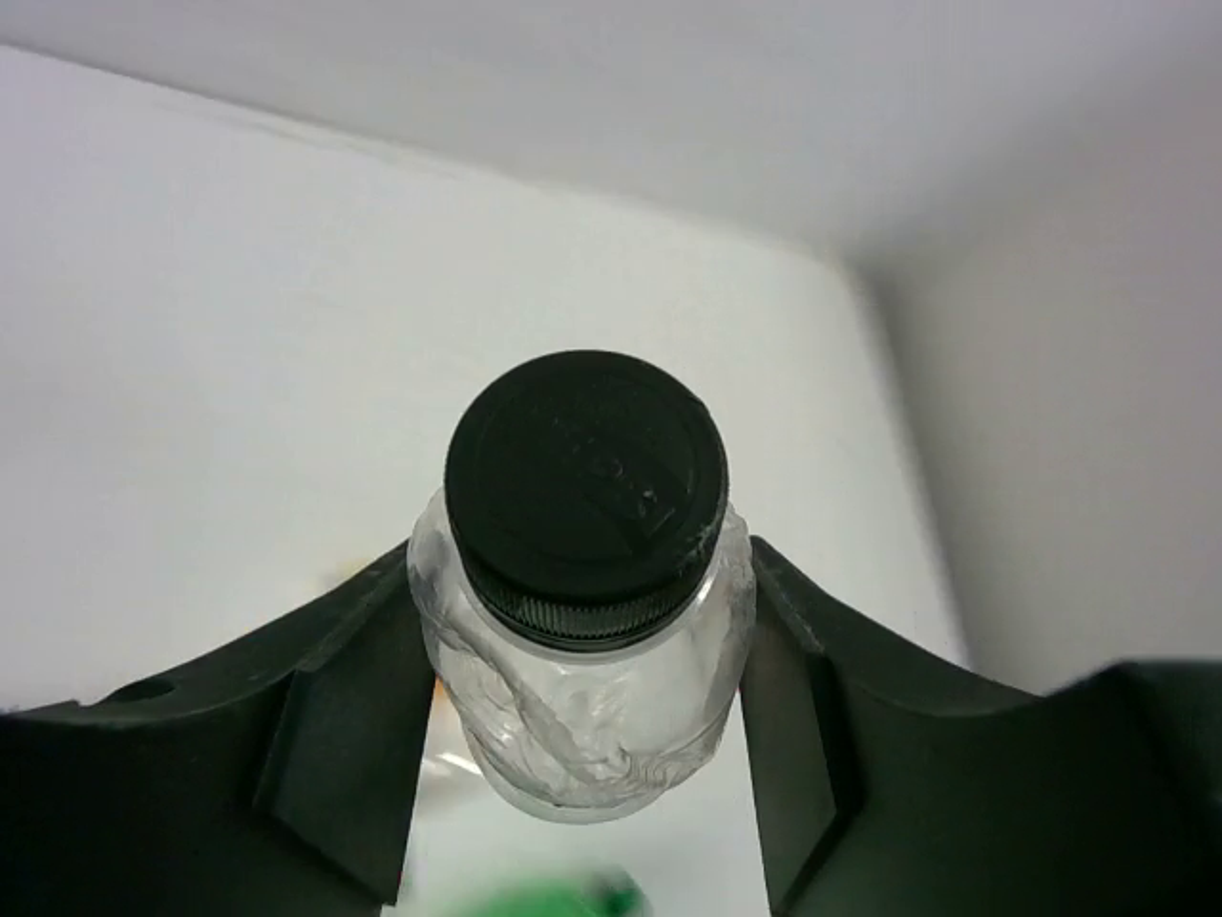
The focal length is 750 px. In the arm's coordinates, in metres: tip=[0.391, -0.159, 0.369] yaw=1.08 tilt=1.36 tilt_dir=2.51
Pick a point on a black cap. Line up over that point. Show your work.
Black cap: pixel (585, 488)
Where the gripper would land: (274, 720)
Gap right in the picture ≈ -0.027 m (measured in the arm's xy plane; from this camera angle, the point appears right of the landing spot)
Gap up in the picture ≈ -0.010 m (measured in the arm's xy plane; from this camera angle, the point appears above the landing spot)
Picture right, in the arm's axes = (cos(yaw), sin(yaw)) = (cos(1.08), sin(1.08)) = (0.471, 0.882)
Picture up, in the arm's axes = (-sin(yaw), cos(yaw)) = (-0.882, 0.471)
Move = gap right · picture right + gap up · picture up = -0.027 · (0.471, 0.882) + (-0.010) · (-0.882, 0.471) = (-0.004, -0.029) m
Target = tip + move = (0.391, -0.159) + (-0.004, -0.029) = (0.387, -0.188) m
Length of the move = √((-0.004)² + (-0.029)²) = 0.029 m
Lined up before moving (within 0.02 m)? 0.029 ≥ 0.02, so no
